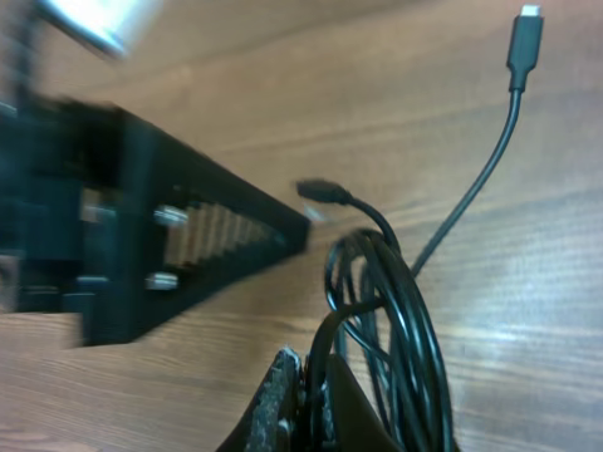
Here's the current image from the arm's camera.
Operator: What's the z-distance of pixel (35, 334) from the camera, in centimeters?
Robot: 60.9
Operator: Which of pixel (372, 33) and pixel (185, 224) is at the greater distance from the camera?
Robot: pixel (372, 33)
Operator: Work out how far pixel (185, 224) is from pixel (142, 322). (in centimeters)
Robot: 3.3
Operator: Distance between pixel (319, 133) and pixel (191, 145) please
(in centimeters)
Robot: 19.9
